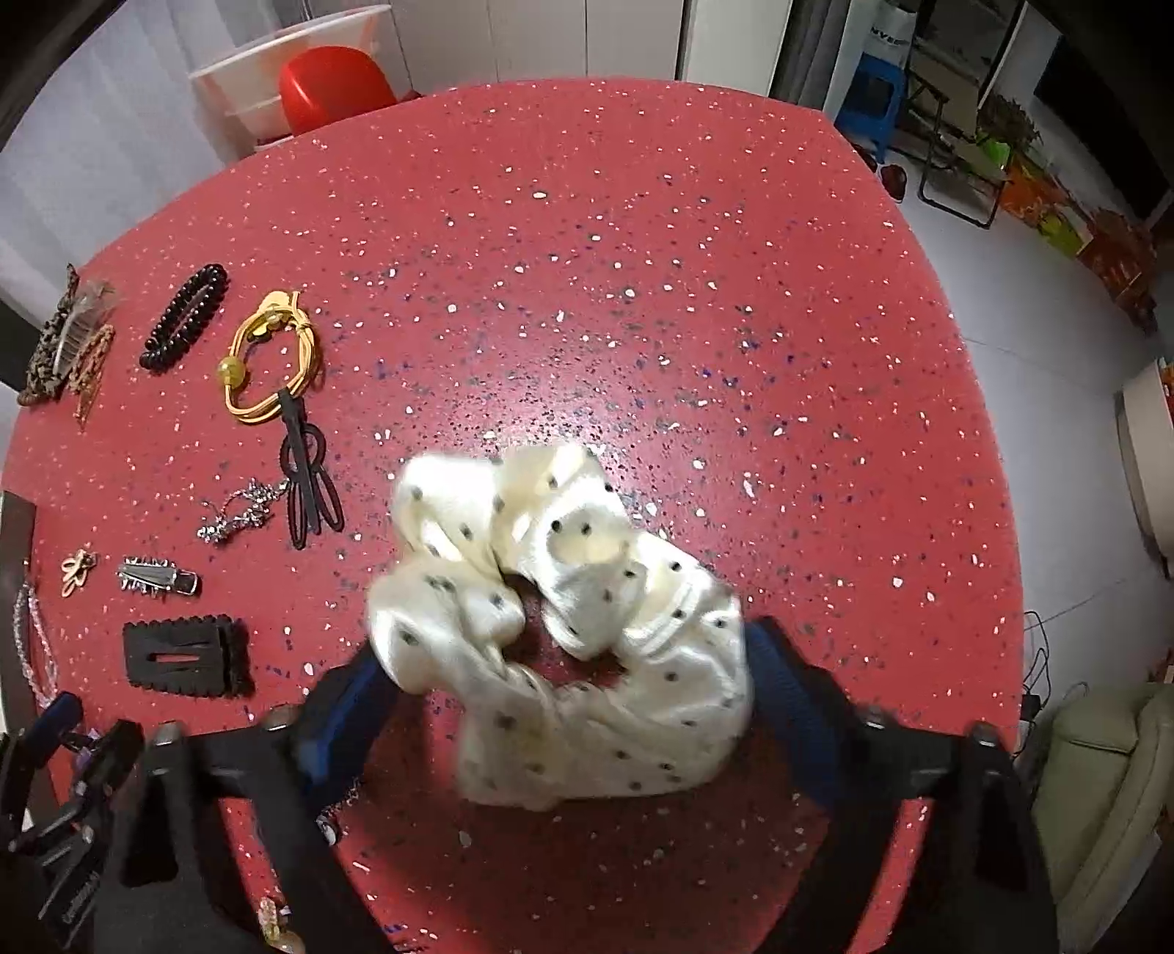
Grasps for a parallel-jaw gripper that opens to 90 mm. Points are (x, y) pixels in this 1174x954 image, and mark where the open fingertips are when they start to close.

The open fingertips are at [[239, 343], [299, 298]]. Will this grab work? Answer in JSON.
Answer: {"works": false, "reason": "finger_hits_object"}

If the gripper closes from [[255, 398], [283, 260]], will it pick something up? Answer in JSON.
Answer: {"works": false, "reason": "slips"}

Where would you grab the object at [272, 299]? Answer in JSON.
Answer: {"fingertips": [[203, 417], [354, 312]]}

